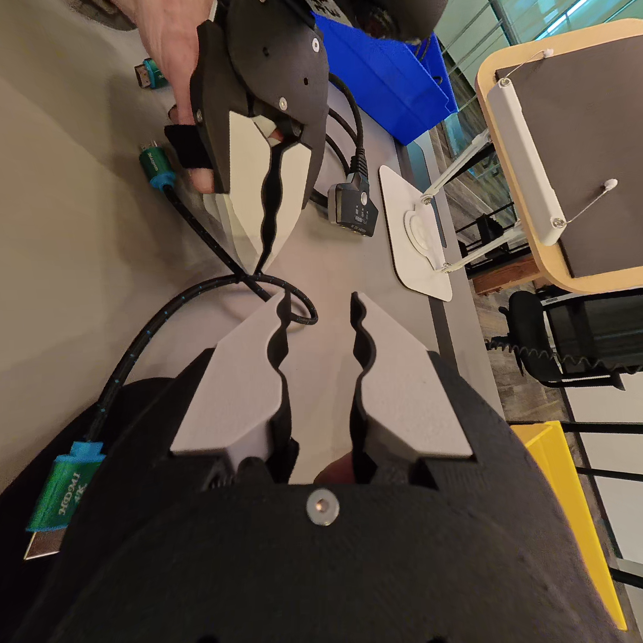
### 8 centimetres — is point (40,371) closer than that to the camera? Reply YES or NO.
NO.

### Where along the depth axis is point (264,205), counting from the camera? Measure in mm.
Approximately 191 millimetres.

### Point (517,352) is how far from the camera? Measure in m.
Somewhere near 1.384 metres.

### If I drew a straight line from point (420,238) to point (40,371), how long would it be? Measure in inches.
It comes to 18.7 inches.

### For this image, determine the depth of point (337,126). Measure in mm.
Roughly 406 millimetres from the viewpoint.

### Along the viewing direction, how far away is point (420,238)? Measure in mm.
455 millimetres.

